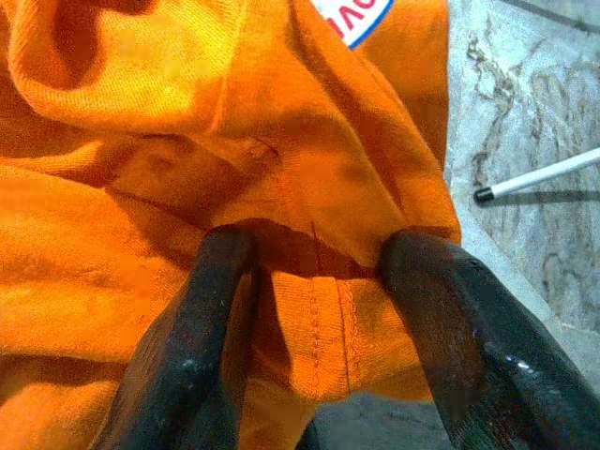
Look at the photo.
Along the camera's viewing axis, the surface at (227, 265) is 8 cm out.
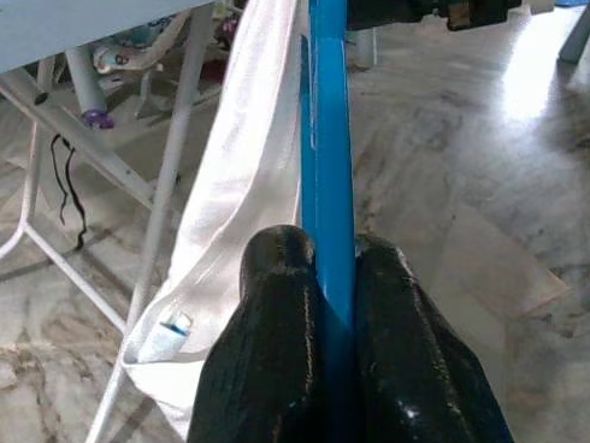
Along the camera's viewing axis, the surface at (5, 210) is 125 cm out.
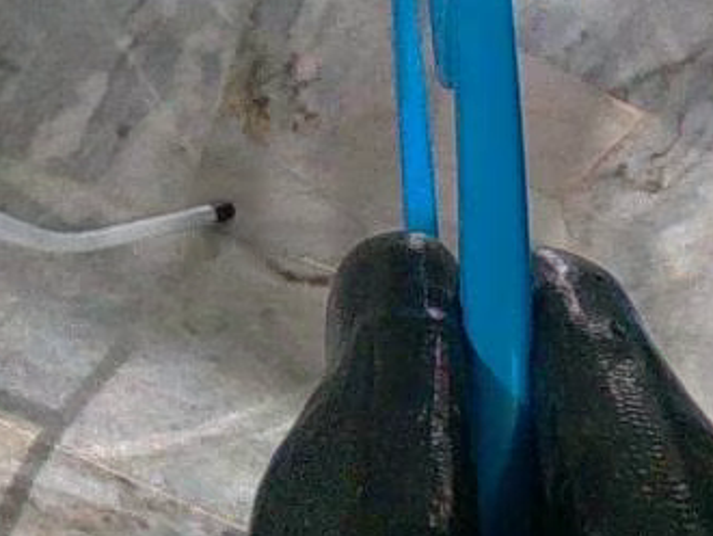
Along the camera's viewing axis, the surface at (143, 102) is 124 cm out.
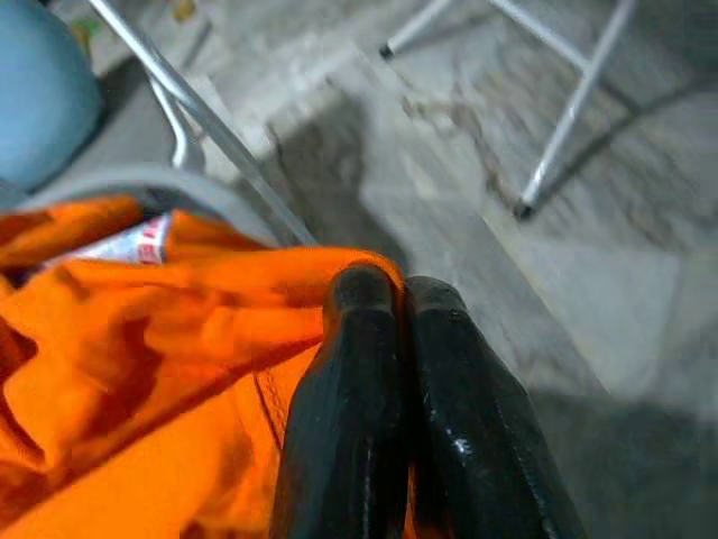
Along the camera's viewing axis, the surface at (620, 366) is 67 cm out.
